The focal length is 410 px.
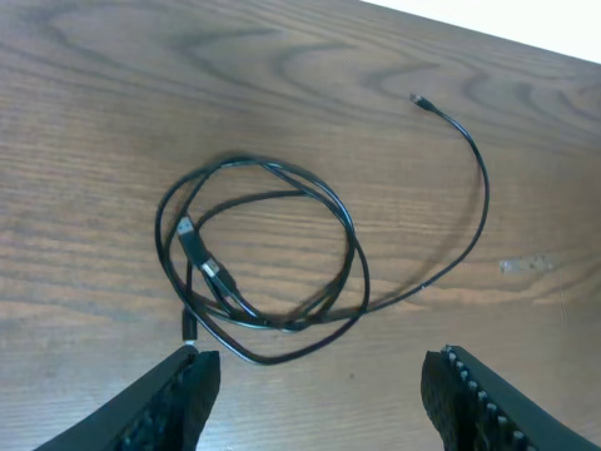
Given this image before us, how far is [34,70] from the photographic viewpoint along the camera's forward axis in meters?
0.34

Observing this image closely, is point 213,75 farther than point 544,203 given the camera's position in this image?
No

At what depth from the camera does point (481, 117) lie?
486 millimetres

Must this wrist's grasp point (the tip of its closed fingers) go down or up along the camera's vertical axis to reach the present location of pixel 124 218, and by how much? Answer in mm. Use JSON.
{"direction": "up", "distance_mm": 39}

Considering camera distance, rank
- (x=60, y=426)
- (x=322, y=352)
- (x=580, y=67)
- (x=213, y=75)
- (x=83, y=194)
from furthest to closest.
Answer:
1. (x=580, y=67)
2. (x=213, y=75)
3. (x=322, y=352)
4. (x=83, y=194)
5. (x=60, y=426)

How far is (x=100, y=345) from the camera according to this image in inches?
12.22

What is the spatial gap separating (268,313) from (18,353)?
0.18 metres

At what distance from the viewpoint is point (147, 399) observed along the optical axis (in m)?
0.07

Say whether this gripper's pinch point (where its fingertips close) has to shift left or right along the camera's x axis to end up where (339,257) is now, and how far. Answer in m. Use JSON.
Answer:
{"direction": "right", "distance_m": 0.034}

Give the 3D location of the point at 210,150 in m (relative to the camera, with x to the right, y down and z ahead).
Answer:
(-0.080, -0.067, 0.370)

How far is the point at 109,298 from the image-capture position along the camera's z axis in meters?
0.32

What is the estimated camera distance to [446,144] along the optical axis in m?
0.46

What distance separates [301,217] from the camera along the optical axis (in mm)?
383

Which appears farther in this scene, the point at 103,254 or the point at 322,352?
the point at 322,352

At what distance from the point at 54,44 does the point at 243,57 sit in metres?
0.16

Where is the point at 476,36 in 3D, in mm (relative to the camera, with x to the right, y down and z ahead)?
(229, -245, 515)

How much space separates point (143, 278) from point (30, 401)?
10.9cm

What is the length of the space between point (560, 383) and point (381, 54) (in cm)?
42.3

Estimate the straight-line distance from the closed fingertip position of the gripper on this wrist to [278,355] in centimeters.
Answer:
26.6

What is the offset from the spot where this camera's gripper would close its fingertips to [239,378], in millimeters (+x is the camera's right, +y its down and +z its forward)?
(-53, 92, 240)

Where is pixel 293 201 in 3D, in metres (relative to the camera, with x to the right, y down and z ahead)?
(-0.006, -0.023, 0.384)

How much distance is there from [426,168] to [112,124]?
312 mm

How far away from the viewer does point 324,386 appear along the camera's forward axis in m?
0.36

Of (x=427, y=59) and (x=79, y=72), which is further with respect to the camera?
(x=427, y=59)

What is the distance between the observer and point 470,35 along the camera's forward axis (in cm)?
51.1

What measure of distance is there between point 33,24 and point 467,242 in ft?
1.49

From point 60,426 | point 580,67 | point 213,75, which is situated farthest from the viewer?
point 580,67
